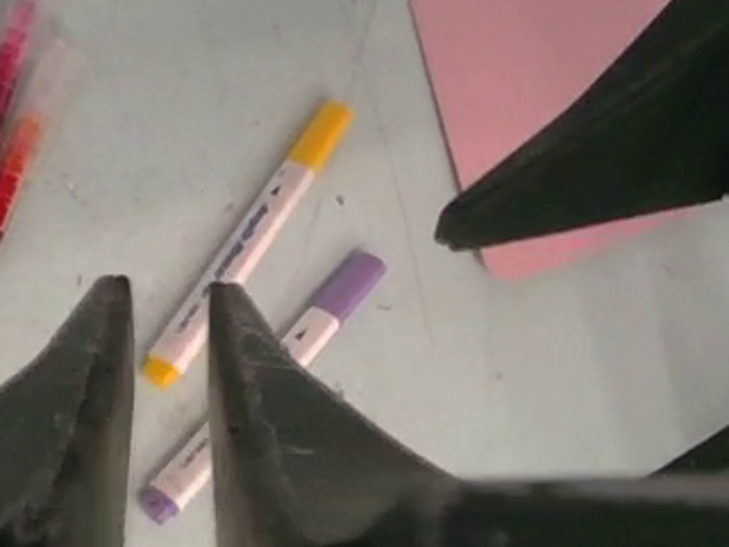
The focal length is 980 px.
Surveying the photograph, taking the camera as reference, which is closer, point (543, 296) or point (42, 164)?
point (42, 164)

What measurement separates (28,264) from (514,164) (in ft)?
0.497

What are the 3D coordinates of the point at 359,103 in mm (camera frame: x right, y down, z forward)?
(-3, -65, 373)

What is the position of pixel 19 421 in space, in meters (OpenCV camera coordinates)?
(-0.032, 0.014, 0.089)

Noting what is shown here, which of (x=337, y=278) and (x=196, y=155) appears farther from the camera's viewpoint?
(x=337, y=278)

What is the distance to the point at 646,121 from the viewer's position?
0.741 ft

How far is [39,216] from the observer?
29.2 centimetres

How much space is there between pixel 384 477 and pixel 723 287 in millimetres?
457

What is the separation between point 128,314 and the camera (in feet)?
0.424

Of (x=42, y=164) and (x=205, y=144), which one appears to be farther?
(x=205, y=144)

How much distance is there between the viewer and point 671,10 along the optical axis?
22.2 cm

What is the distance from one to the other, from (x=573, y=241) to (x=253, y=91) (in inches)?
6.63

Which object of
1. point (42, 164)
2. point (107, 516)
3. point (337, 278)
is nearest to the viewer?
point (107, 516)

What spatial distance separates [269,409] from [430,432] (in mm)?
298

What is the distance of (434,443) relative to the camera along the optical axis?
391 mm

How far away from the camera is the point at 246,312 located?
0.427ft

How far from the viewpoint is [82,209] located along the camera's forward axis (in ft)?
0.988

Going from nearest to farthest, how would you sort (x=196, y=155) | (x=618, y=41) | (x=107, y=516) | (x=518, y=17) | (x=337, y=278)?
(x=107, y=516), (x=196, y=155), (x=337, y=278), (x=518, y=17), (x=618, y=41)

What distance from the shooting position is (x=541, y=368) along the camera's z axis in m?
0.427

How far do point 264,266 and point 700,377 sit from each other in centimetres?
24.4

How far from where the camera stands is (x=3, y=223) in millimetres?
278

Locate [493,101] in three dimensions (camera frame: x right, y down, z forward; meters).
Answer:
(0.052, -0.072, 0.416)

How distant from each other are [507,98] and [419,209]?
6.9 centimetres
